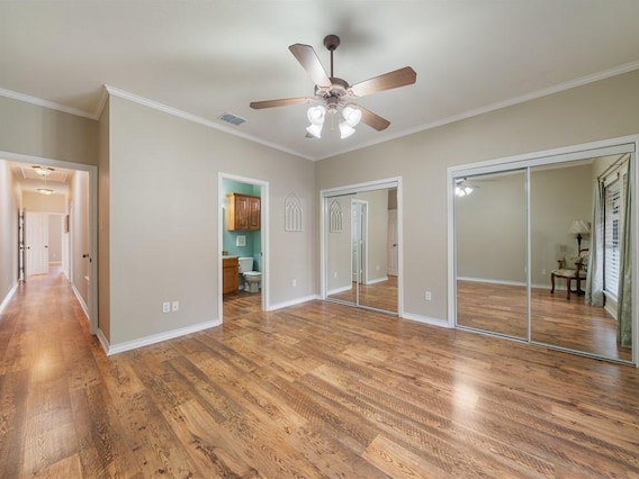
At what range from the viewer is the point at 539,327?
3104 millimetres

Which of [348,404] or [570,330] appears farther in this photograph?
[570,330]

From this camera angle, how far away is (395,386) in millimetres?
2225

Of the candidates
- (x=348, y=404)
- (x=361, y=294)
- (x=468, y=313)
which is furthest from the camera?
(x=361, y=294)

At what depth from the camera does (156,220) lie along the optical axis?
331cm

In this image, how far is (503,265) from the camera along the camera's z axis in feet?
11.8

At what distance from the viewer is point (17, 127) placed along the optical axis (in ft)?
9.97

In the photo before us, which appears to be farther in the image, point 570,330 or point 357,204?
point 357,204

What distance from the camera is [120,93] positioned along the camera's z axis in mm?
3001

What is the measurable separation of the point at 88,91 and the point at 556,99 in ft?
16.8

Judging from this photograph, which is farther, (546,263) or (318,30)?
(546,263)

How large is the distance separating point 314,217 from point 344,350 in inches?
119

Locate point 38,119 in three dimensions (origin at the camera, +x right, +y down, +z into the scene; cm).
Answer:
(-320, -137, 316)

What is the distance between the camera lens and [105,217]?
10.3ft

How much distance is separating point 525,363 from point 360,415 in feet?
6.16

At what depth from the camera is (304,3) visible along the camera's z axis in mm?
1827

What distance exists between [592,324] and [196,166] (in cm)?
537

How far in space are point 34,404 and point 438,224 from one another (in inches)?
174

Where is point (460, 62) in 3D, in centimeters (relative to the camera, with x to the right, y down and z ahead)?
(133, -166, 239)

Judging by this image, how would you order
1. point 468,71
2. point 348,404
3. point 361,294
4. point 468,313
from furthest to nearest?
point 361,294 → point 468,313 → point 468,71 → point 348,404

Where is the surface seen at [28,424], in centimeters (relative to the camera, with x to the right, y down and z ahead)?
(-198, 127, 190)

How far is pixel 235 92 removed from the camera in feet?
9.82

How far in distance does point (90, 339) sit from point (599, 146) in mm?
6208
